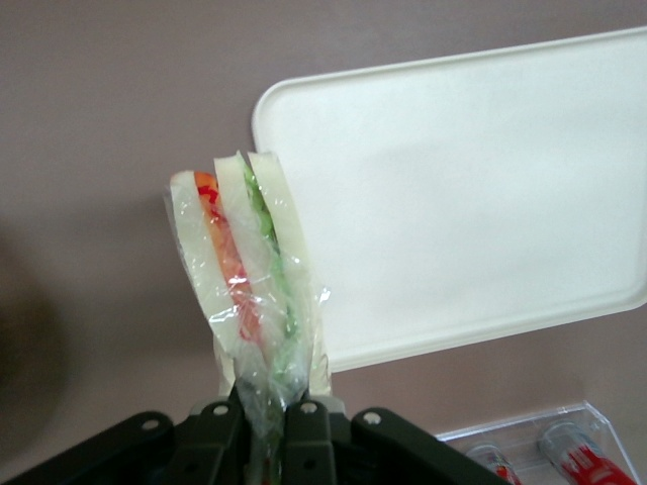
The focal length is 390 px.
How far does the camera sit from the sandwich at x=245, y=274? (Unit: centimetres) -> 13.2 centimetres
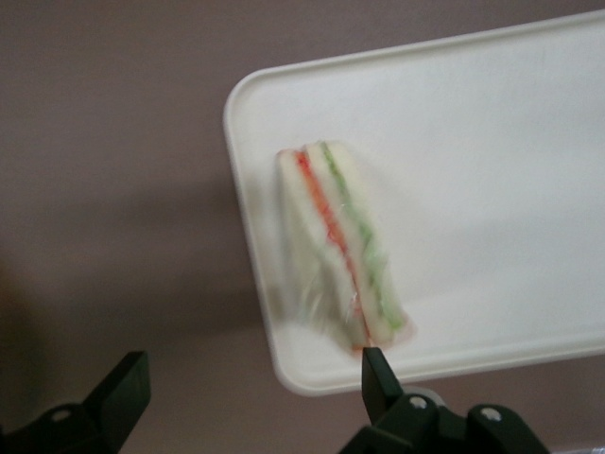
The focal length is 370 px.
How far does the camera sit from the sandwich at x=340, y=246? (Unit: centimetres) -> 27.6 centimetres
